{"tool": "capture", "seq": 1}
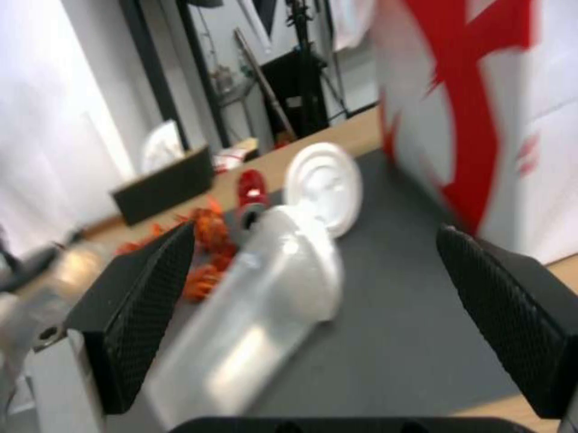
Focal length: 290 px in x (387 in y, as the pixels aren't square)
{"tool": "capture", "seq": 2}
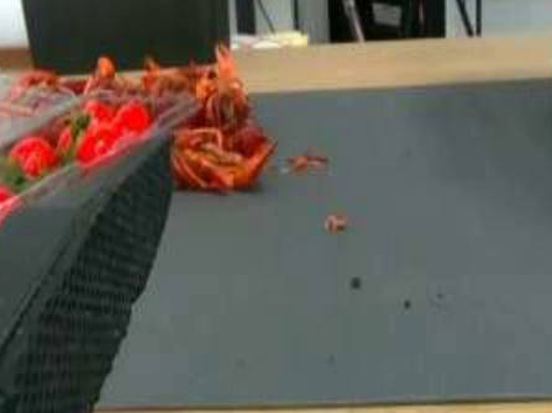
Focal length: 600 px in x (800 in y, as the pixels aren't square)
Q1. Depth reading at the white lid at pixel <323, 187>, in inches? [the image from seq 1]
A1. Measured from the camera, the white lid at pixel <323, 187> is 14.1 inches away.

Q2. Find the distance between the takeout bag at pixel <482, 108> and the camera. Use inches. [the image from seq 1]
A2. The takeout bag at pixel <482, 108> is at a depth of 8.6 inches.

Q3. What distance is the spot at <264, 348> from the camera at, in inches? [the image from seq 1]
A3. Looking through the camera, the spot at <264, 348> is about 9.2 inches away.

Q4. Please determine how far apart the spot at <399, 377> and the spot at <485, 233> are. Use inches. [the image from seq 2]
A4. The straight-line distance between the spot at <399, 377> and the spot at <485, 233> is 4.2 inches.

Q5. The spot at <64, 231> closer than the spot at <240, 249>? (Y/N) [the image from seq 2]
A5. Y.

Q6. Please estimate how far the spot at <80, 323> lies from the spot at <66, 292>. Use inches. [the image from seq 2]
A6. The 3D distance between the spot at <80, 323> and the spot at <66, 292> comes to 0.2 inches.

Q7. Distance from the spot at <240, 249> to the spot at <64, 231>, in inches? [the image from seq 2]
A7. From the spot at <64, 231> to the spot at <240, 249> it is 9.1 inches.

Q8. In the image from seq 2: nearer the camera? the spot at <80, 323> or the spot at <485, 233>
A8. Comparing the spot at <80, 323> with the spot at <485, 233>, the nearer to the camera is the spot at <80, 323>.

